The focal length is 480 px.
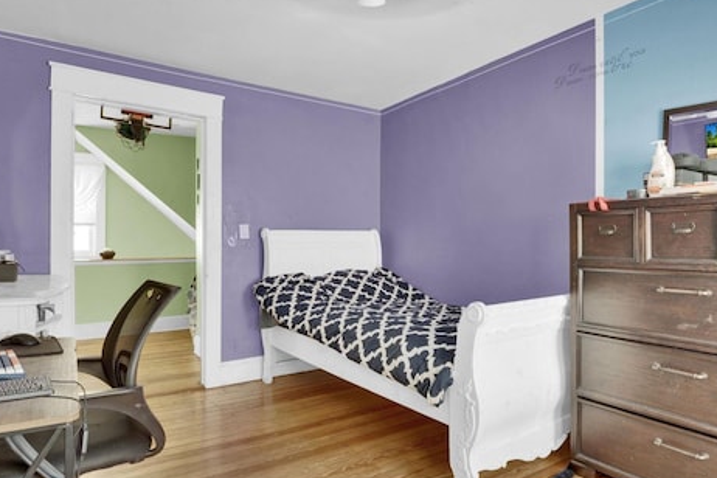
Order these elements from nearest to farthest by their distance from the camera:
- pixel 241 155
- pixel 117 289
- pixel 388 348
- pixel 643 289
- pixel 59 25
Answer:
pixel 643 289, pixel 388 348, pixel 59 25, pixel 241 155, pixel 117 289

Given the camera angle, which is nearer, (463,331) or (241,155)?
(463,331)

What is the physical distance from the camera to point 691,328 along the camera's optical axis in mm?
1795

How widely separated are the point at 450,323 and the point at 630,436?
3.57ft

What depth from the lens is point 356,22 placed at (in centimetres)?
277

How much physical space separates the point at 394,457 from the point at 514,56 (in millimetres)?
2560

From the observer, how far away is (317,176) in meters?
4.23

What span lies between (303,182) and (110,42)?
1.65m

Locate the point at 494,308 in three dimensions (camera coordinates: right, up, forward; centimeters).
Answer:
(58, -29, 203)

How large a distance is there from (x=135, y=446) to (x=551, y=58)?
2.89 m

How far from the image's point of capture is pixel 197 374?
4.10m

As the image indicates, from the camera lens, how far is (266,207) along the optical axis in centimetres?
401

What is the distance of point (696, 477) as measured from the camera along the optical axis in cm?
177

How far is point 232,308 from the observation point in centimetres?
390

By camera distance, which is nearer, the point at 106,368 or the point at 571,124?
the point at 106,368

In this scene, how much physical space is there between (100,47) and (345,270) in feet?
7.58

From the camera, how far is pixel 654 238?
75.8 inches

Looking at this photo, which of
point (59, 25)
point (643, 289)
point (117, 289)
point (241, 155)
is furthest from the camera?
point (117, 289)

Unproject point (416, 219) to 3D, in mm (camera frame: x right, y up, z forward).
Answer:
(506, 167, 4091)

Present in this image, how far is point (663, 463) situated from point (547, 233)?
4.55 feet

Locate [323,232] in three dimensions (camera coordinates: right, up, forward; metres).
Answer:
(-0.29, 0.06, 4.18)

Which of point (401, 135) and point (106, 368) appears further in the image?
point (401, 135)

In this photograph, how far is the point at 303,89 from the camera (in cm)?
401
